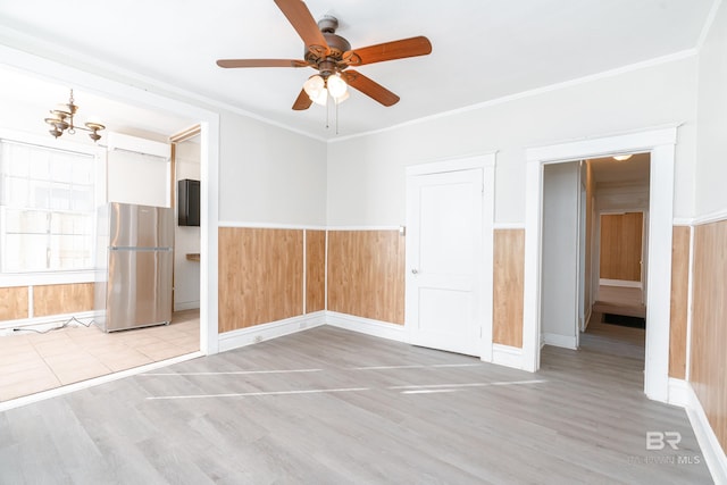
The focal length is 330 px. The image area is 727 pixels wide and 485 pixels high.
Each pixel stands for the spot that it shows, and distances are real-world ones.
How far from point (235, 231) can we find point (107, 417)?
2.07 metres

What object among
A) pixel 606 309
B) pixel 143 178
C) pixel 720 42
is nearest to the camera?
pixel 720 42

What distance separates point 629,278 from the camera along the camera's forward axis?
382 inches

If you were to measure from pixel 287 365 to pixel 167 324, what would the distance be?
101 inches

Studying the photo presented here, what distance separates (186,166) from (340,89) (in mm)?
4639

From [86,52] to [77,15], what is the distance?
56 centimetres

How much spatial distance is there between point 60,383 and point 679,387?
508 cm

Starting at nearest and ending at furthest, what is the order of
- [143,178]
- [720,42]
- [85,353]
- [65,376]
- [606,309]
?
[720,42] → [65,376] → [85,353] → [143,178] → [606,309]

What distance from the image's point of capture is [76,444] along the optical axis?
6.64 ft

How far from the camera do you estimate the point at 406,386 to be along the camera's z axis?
2893 millimetres

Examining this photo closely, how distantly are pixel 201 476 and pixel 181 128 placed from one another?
4.95 metres

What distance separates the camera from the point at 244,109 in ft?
12.5

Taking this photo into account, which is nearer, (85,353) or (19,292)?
(85,353)

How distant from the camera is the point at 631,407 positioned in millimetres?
2533

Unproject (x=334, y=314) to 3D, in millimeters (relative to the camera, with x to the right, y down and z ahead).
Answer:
(-433, 1069, 4867)

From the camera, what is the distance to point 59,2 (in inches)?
82.5

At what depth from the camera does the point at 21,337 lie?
3996mm

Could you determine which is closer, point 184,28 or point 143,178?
point 184,28

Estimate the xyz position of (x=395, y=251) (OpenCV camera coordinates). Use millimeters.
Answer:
(423, 119, 4262)

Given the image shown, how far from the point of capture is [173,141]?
17.9 ft

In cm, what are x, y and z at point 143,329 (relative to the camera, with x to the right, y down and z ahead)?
(-303, 121, 450)

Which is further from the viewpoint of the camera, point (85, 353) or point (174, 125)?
point (174, 125)

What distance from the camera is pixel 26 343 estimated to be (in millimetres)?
3779
